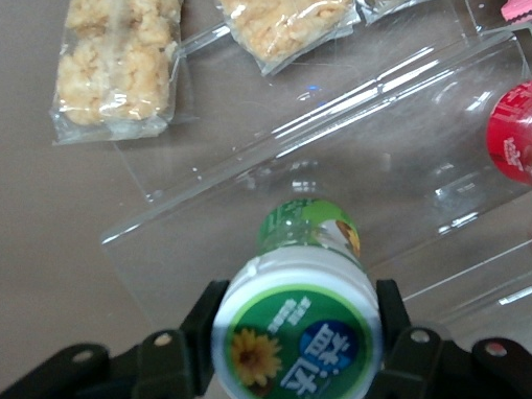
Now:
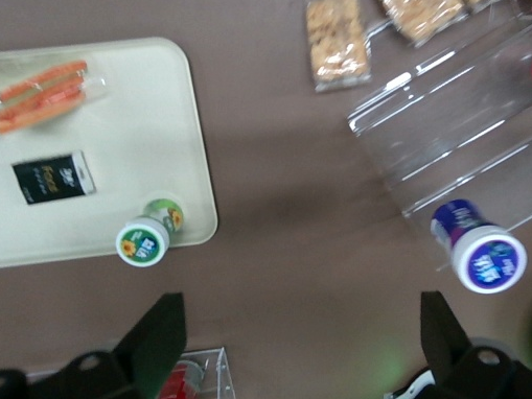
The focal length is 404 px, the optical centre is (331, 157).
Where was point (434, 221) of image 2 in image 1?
out of view
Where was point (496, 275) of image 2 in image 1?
out of view
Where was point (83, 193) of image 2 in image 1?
out of view
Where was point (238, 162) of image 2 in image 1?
out of view
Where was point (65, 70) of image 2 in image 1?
out of view
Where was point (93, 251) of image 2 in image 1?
out of view
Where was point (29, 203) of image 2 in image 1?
out of view
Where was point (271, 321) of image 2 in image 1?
out of view
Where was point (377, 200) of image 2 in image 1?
hidden
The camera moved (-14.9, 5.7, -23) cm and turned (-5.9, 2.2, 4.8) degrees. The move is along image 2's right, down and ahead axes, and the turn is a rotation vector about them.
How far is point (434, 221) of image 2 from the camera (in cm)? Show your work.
Same point in image 1: out of view, so can't triangulate
Depth ≈ 39.4 cm
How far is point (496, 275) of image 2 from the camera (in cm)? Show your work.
Same point in image 1: out of view, so can't triangulate
Depth ≈ 32.5 cm
